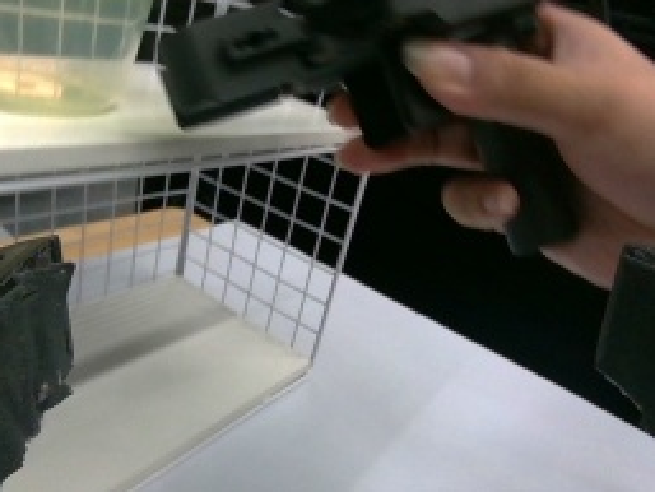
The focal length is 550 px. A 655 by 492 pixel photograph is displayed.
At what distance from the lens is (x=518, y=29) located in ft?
0.625

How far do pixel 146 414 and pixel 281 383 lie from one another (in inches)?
4.08

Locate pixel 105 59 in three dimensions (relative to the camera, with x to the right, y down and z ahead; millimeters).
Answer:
(-86, -72, 205)

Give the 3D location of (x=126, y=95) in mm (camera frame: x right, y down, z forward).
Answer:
(-101, -75, 268)

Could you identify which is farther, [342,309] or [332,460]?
[342,309]

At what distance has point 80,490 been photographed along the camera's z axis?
26.8 centimetres

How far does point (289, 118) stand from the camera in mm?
310

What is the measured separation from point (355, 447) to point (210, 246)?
29.0 centimetres

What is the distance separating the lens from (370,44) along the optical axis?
6.79 inches

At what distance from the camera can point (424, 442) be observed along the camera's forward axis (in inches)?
15.74

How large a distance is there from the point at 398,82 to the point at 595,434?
39.9 centimetres

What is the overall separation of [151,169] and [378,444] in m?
0.259

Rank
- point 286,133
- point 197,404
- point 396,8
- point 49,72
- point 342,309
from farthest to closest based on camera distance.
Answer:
point 342,309 > point 197,404 > point 286,133 > point 49,72 > point 396,8

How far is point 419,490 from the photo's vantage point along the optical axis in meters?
0.356

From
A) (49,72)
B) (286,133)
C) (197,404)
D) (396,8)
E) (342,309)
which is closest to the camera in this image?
(396,8)

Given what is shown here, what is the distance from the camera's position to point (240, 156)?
0.863ft

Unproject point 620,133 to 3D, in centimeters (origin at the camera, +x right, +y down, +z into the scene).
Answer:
(9.0, -3.5, 17.8)

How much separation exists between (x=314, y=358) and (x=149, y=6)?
11.50 inches

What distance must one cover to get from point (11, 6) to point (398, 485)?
33.0 cm

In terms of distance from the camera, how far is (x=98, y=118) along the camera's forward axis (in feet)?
0.709

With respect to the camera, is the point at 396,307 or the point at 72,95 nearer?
the point at 72,95

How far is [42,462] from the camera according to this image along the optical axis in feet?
0.900

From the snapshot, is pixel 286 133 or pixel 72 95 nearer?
pixel 72 95
